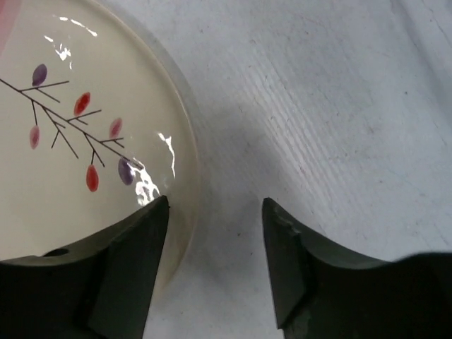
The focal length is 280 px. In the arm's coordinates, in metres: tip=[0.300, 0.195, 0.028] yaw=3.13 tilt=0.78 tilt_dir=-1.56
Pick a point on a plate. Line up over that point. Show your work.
Plate: pixel (71, 141)
Spot straight below the gripper: (215, 199)
Error right in the image ≈ -0.084 m
Error up in the image ≈ 0.033 m
Image right, in the arm's axes = (cos(yaw), sin(yaw)) = (cos(3.13), sin(3.13)) = (-1.000, 0.012)
Image up, in the arm's axes = (-sin(yaw), cos(yaw)) = (-0.012, -1.000)
Move = error right · image right + error up · image up = -0.084 · (-1.000, 0.012) + 0.033 · (-0.012, -1.000) = (0.084, -0.034) m
New position = tip + move = (0.300, 0.195) + (0.084, -0.034) = (0.384, 0.161) m
Length of the move = √(0.084² + (-0.034)²) = 0.091 m
Lined up already (within 0.02 m)? 0.091 ≥ 0.02, so no
